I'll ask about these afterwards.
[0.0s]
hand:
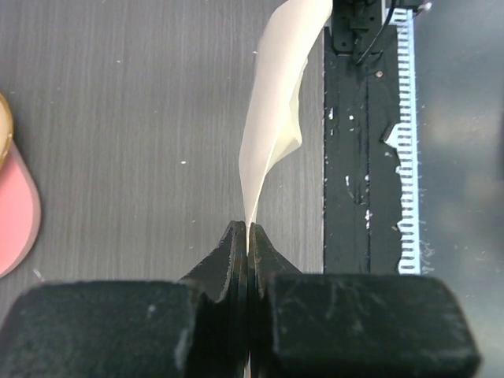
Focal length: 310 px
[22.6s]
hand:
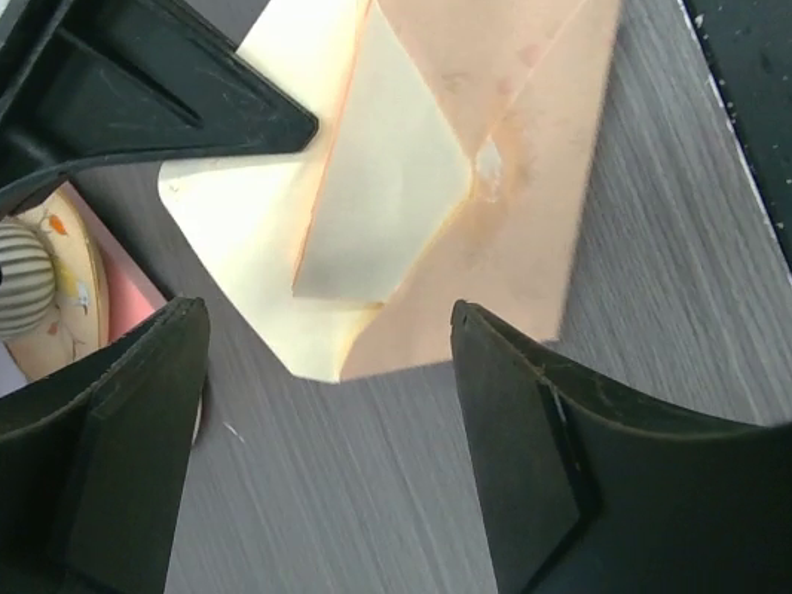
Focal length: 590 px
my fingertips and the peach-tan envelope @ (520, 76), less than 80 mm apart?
no
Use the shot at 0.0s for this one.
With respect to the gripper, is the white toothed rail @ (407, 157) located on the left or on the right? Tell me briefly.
I'd say right.
